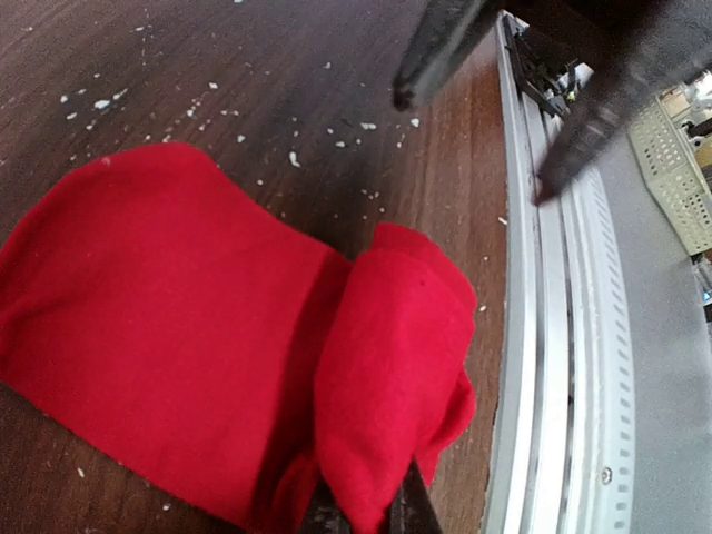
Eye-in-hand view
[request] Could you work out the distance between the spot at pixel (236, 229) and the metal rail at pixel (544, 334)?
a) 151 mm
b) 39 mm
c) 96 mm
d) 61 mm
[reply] a)
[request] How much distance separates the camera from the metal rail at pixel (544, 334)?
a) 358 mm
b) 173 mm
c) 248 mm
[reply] b)
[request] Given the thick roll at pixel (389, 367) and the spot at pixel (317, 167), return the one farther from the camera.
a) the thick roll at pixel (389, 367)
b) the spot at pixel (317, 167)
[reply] b)
